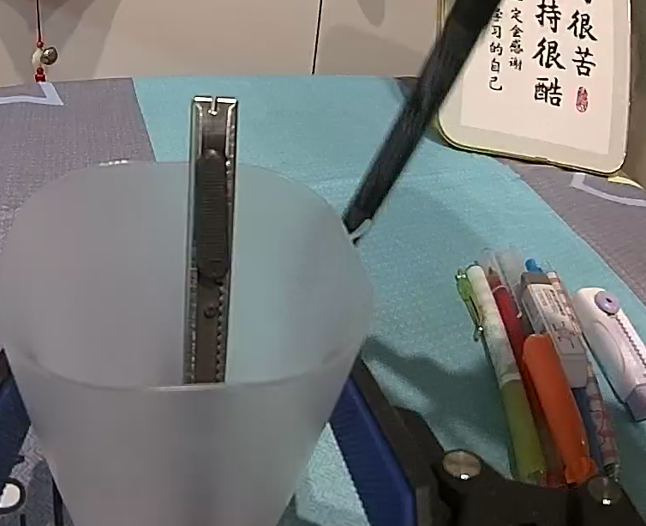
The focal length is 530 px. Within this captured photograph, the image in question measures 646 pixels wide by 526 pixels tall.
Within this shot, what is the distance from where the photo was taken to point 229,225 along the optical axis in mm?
117

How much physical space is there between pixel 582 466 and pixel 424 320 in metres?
0.10

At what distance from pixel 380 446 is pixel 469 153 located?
0.33 meters

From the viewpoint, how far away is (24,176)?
264 mm

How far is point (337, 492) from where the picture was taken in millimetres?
162

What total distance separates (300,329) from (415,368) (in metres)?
0.09

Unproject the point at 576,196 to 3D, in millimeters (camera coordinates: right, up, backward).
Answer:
(197, 45, -368)

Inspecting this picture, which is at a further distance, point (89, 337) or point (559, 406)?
point (559, 406)

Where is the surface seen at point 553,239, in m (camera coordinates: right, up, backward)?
(0.149, 0.012, -0.314)

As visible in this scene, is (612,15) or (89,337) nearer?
(89,337)

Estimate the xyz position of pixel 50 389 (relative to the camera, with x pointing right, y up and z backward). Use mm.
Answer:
(-43, -22, -76)

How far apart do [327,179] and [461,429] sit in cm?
17.7

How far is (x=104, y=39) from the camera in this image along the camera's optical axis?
0.55 meters

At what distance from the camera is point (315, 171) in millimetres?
324

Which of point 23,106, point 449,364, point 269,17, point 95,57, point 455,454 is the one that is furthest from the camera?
point 269,17

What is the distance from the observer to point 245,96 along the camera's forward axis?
40.3cm

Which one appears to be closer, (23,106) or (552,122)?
(23,106)

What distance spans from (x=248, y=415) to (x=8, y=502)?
0.10m

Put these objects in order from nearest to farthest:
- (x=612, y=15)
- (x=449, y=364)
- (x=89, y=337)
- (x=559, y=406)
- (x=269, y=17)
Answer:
(x=89, y=337) < (x=559, y=406) < (x=449, y=364) < (x=612, y=15) < (x=269, y=17)

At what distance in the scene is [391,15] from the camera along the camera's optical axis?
0.66 metres

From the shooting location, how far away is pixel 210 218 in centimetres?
11.6

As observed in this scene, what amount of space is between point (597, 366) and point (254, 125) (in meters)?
0.27

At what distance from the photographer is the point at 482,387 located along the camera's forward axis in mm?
210
